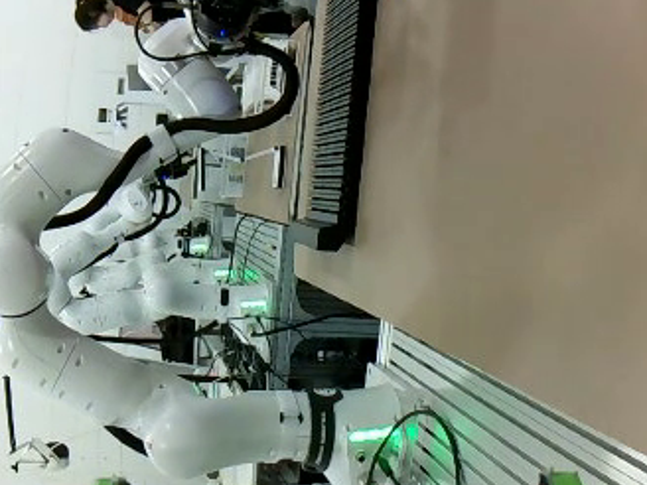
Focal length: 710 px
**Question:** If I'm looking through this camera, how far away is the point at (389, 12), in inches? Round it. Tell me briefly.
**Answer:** 33 inches from the camera.

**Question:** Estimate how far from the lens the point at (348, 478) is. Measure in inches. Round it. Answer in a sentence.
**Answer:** I'd say 41 inches.

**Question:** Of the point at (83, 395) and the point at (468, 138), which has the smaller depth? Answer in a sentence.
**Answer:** The point at (468, 138) is closer to the camera.

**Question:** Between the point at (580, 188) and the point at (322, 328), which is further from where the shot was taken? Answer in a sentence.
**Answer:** The point at (322, 328) is more distant.

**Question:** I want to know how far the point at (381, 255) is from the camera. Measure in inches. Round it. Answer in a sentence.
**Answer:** It's 32 inches away.

